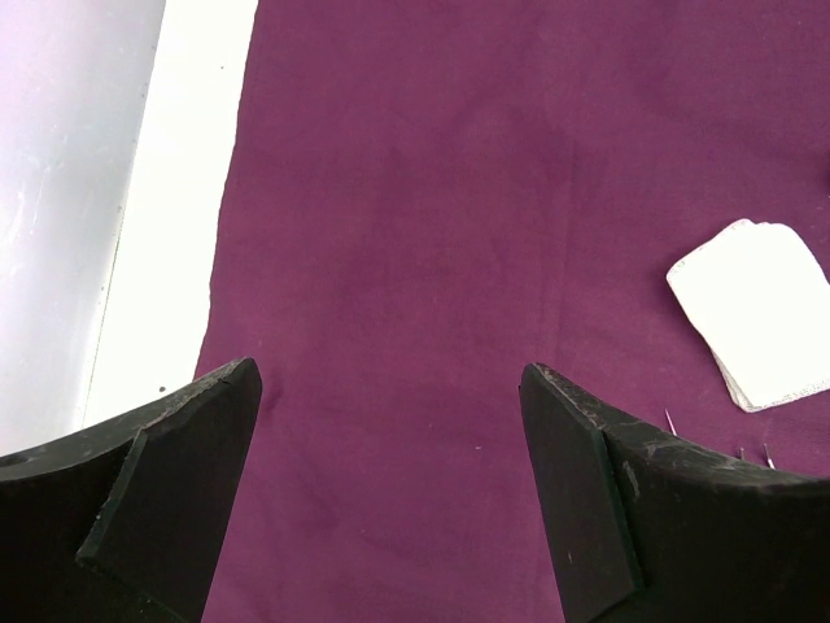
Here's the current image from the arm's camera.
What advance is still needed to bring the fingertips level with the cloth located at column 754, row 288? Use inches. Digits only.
2
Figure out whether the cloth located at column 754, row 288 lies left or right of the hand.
right
